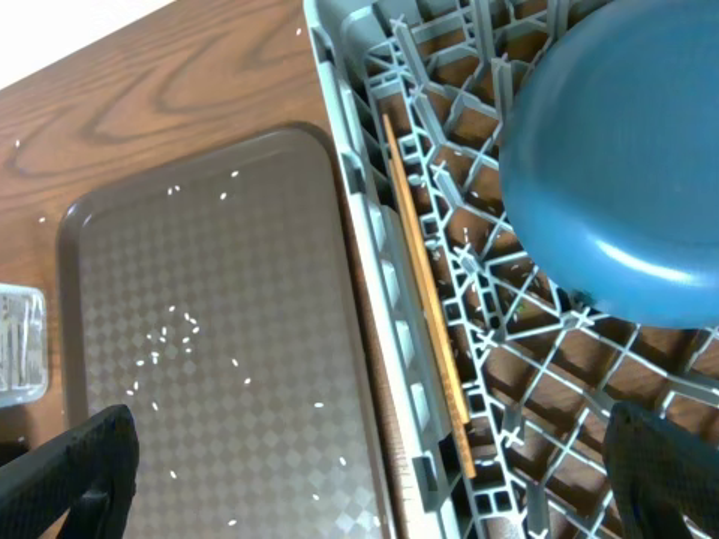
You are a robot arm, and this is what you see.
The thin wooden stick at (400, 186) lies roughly 291 millimeters from the fingertips.
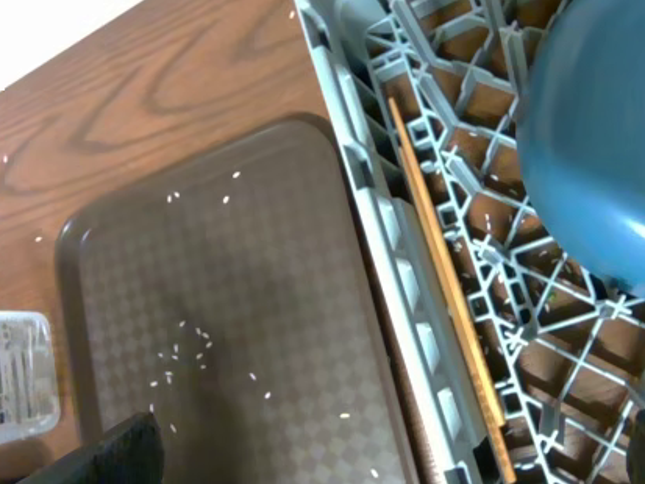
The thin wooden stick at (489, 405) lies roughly 242 millimeters from the fingertips.
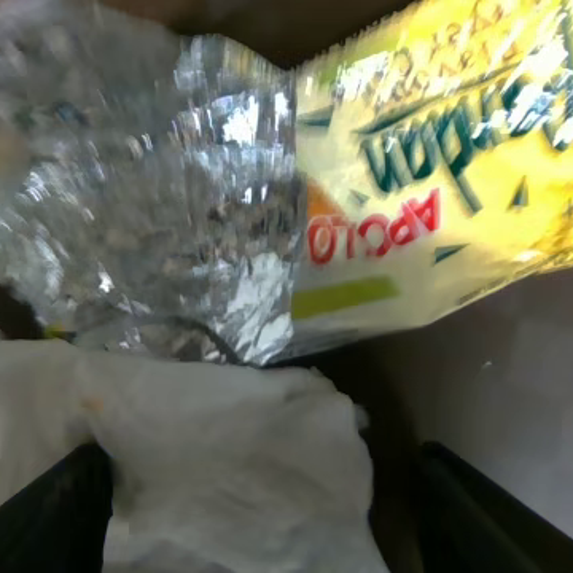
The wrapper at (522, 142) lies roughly 77 millimeters from the fingertips.
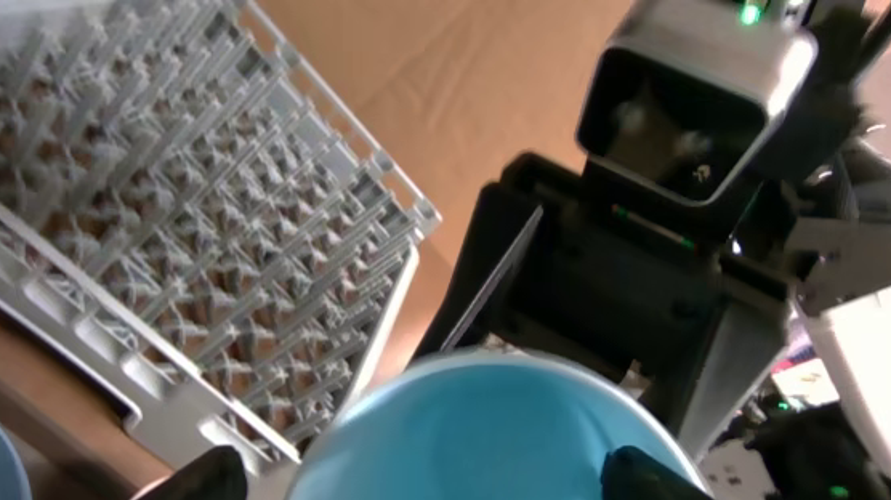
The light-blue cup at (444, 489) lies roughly 19 millimeters from the fingertips.
